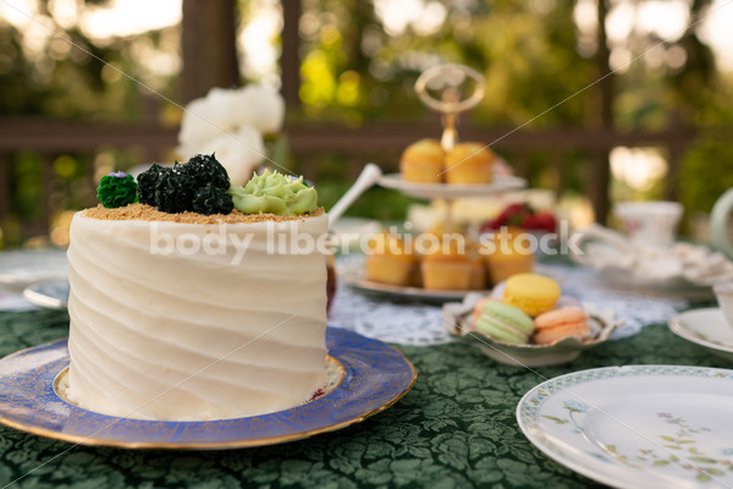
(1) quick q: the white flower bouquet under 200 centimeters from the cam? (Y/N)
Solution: Y
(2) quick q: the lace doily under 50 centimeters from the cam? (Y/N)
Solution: N
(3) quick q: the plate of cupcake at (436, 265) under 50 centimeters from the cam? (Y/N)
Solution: N
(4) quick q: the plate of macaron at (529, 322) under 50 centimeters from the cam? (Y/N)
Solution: N
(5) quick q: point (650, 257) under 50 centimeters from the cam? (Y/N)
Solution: N
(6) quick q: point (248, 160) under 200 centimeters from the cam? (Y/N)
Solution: Y
